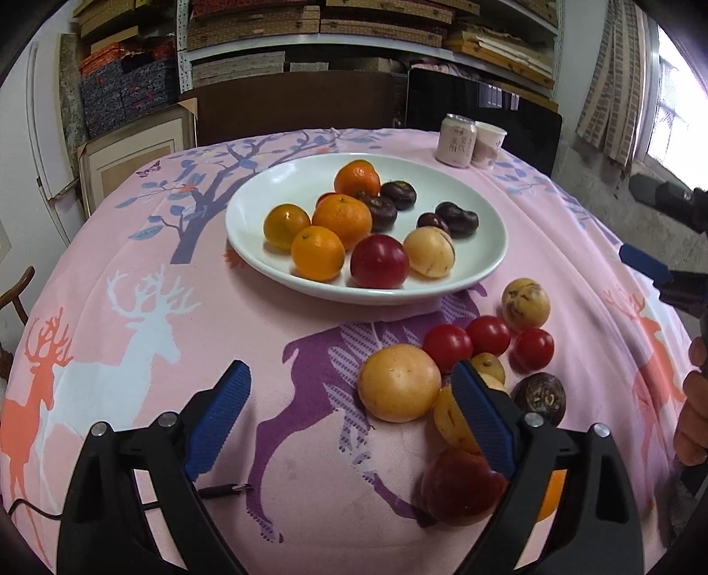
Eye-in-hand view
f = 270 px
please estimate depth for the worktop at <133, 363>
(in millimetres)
roughly 138 millimetres
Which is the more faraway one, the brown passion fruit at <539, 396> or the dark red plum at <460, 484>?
the brown passion fruit
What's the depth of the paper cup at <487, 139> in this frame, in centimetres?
roughly 38.8 centimetres
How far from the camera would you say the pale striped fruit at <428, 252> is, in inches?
roughly 7.2 inches
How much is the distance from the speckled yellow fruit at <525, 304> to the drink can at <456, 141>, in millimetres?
roughly 352 millimetres
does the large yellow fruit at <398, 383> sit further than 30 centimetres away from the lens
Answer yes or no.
no
